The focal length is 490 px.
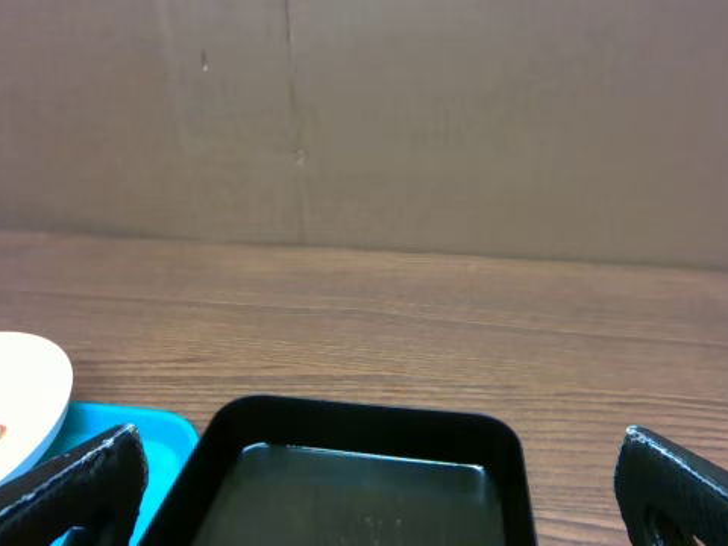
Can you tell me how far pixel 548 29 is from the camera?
47.6cm

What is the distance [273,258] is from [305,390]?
25.7cm

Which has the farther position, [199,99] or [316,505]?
[199,99]

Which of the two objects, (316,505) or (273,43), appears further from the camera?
(273,43)

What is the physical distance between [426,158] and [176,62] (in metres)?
0.302

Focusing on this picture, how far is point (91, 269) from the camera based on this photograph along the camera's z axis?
0.594 m

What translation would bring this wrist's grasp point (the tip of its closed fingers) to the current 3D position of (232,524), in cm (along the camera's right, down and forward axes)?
(-7.7, 10.8, 18.6)

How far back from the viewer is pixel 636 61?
1.557ft

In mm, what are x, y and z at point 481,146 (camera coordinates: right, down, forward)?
(131, -140, 541)

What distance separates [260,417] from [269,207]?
351 millimetres

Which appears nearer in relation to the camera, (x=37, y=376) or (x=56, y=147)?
(x=37, y=376)

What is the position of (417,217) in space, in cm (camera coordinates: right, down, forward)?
(6.6, -6.7, 59.4)

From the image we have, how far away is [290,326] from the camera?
0.476 m

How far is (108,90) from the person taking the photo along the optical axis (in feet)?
1.920

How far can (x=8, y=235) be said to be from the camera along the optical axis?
69.9 centimetres

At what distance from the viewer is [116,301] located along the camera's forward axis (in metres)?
0.525

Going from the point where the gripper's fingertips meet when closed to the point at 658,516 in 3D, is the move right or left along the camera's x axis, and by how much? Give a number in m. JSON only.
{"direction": "right", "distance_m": 0.047}

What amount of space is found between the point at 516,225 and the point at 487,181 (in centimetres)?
6.5

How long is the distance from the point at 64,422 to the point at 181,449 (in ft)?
0.293

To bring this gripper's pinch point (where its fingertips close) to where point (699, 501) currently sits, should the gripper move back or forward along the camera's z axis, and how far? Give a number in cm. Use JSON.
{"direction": "back", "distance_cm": 2.5}

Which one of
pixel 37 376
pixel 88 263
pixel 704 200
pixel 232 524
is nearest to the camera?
pixel 232 524

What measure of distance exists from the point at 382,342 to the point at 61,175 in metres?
0.501

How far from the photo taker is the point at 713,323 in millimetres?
463

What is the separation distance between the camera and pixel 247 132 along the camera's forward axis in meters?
0.580

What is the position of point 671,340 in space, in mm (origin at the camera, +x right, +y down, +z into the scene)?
(282, 62, 441)

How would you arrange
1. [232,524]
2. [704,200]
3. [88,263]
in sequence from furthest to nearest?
[88,263]
[704,200]
[232,524]

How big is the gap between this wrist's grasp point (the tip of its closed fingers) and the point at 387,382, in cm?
30.8
